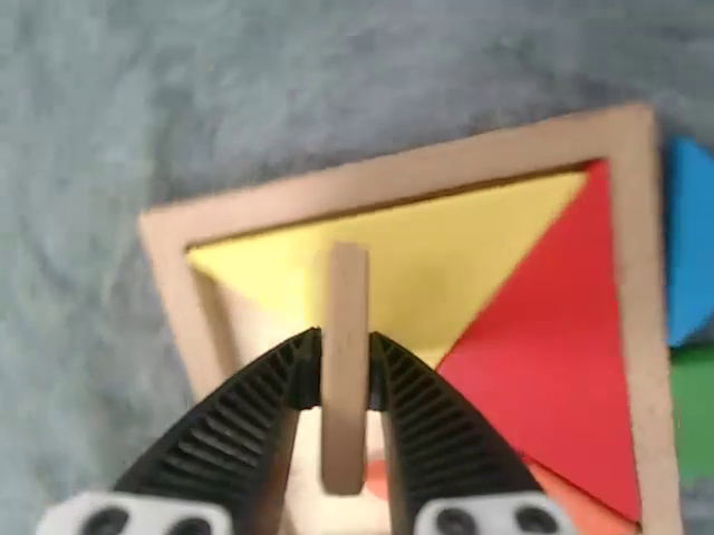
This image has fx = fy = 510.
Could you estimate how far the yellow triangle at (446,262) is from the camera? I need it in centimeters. approximately 12.6 centimeters
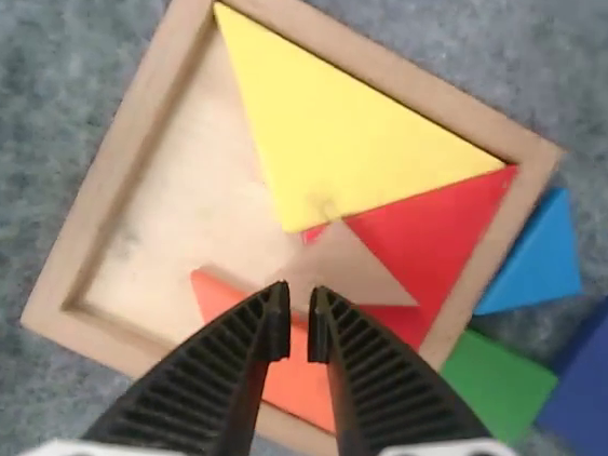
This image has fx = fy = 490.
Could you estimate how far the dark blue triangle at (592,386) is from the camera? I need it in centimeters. approximately 15.9 centimeters
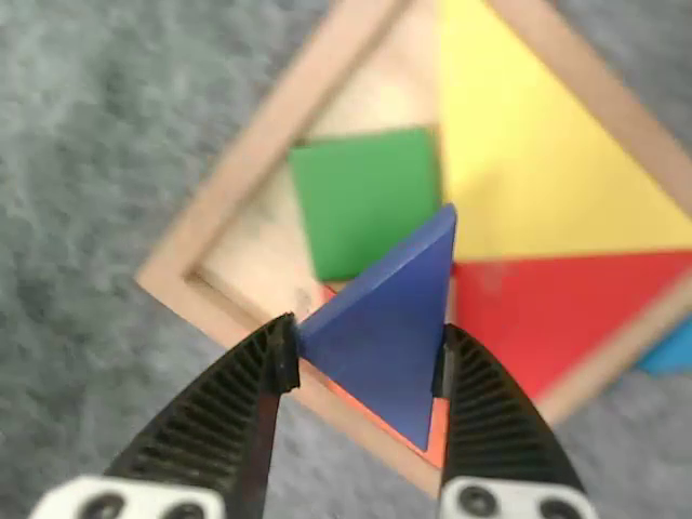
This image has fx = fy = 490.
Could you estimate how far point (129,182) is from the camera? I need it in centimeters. approximately 14.1 centimeters
